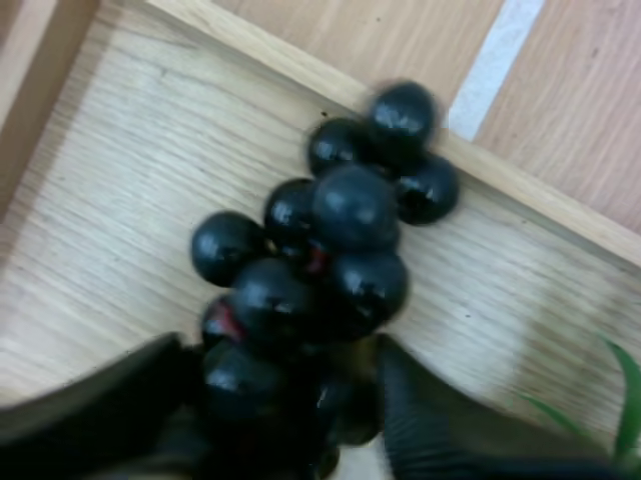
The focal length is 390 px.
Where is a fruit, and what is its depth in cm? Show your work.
Pixel: (227, 240)
Edge pixels: (196, 270), (253, 221)
Apparent size = sqrt((253 - 196)^2 + (270 - 221)^2) = 75 px
True size ≈ 1.9 cm
Distance = focal length * true size / apparent size = 390 * 1.9 / 75 = 9.9 cm
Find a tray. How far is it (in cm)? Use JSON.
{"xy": [172, 129], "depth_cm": 12.6}
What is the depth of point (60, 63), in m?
0.120
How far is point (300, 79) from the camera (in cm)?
10.9
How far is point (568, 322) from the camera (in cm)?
13.0
